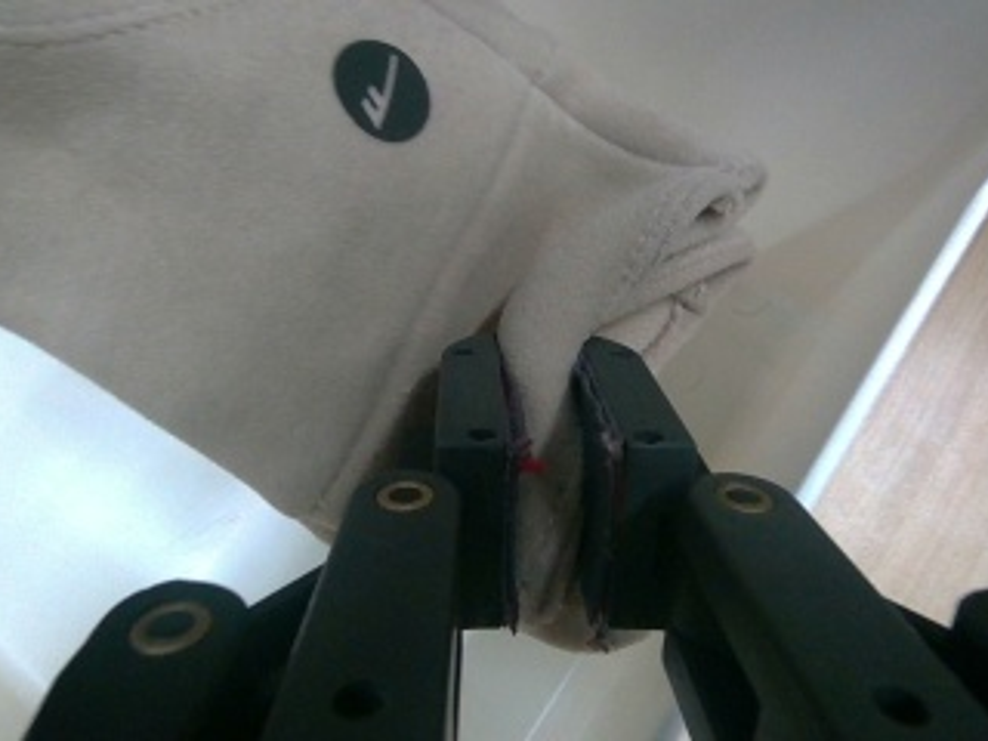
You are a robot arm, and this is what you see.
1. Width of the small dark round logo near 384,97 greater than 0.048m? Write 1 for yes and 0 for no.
0
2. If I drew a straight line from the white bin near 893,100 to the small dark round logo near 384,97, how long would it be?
0.171m
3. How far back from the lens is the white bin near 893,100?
0.210m
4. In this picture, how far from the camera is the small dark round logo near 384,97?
0.133m
